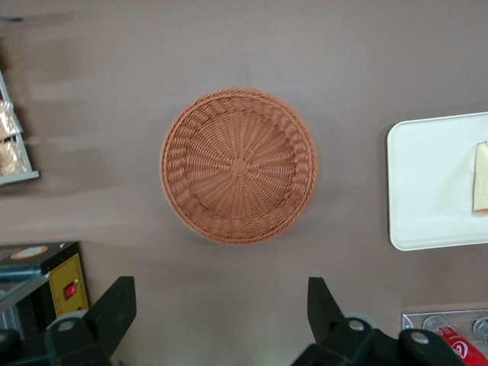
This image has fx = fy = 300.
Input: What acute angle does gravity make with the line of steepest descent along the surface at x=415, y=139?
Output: 89°
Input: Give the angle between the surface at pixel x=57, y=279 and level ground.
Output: 90°
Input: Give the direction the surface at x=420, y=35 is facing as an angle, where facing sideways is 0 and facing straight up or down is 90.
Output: 90°
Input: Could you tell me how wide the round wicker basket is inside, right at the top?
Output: 27.5 centimeters
